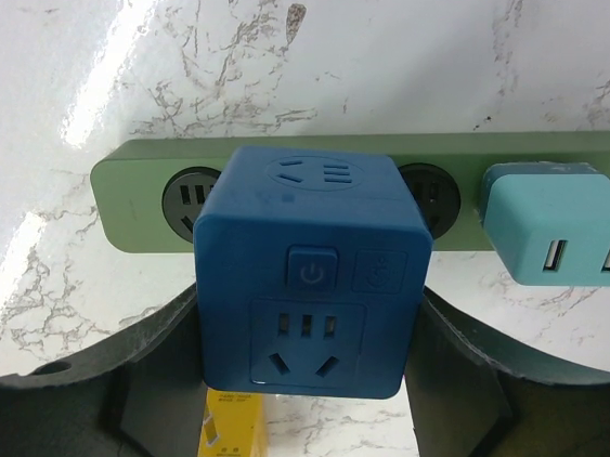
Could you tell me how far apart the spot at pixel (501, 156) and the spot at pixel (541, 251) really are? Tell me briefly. roughly 0.051 metres
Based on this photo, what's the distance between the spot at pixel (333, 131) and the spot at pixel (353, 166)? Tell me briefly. roughly 0.068 metres
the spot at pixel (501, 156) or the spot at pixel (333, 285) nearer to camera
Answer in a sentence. The spot at pixel (333, 285) is closest.
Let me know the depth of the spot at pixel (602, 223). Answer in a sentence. It's about 0.124 metres away.
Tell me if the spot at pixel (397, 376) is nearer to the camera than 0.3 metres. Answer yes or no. yes
